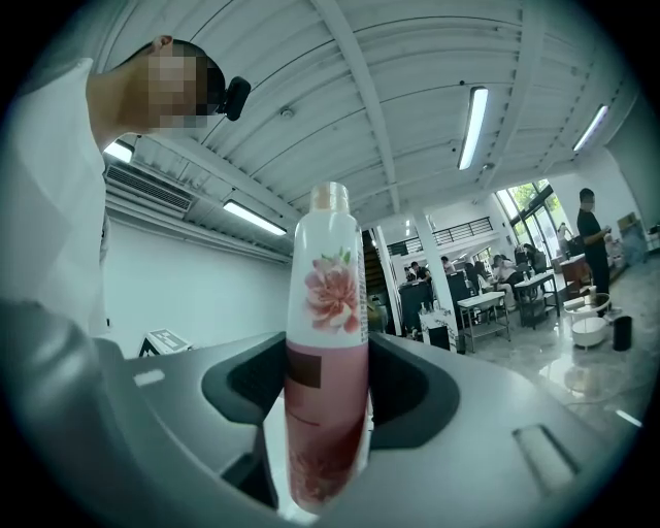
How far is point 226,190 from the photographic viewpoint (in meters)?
1.852

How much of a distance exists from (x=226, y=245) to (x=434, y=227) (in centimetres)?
819.4

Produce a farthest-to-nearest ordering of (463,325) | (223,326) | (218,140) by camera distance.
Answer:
(223,326), (463,325), (218,140)

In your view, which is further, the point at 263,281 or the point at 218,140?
the point at 263,281

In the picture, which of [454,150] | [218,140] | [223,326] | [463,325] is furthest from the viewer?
[223,326]

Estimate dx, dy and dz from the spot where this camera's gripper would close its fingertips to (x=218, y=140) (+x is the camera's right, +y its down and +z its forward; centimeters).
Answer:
(-115.8, -128.4, 105.6)

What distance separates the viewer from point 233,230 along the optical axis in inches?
112.42

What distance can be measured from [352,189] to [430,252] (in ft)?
5.764

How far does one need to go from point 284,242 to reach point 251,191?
203.8cm

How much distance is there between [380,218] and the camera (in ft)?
9.815

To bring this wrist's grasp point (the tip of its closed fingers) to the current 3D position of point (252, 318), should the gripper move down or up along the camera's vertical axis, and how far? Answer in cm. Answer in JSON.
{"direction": "down", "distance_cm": 124.2}

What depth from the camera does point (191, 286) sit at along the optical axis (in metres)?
2.126

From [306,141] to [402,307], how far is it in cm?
303.2

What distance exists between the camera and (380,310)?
9.702 ft

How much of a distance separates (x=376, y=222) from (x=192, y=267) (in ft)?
11.819

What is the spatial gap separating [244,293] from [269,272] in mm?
951

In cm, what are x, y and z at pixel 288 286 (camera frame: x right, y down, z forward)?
(-125.6, 78.5, 447.0)

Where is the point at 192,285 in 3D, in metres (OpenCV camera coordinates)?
(-2.385, 0.441, 2.146)

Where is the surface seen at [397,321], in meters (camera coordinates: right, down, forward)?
(1.265, 1.170, 2.709)

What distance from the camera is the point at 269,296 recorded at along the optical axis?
147.55 inches

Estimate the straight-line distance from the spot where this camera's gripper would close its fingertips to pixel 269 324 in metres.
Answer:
3.998

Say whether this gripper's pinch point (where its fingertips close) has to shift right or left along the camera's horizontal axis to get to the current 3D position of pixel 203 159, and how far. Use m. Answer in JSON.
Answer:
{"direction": "left", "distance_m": 1.306}

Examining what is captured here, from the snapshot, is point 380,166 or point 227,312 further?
point 227,312

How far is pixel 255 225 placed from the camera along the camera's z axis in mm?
2857

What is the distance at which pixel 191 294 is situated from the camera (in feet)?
6.860

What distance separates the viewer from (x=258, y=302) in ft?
11.116
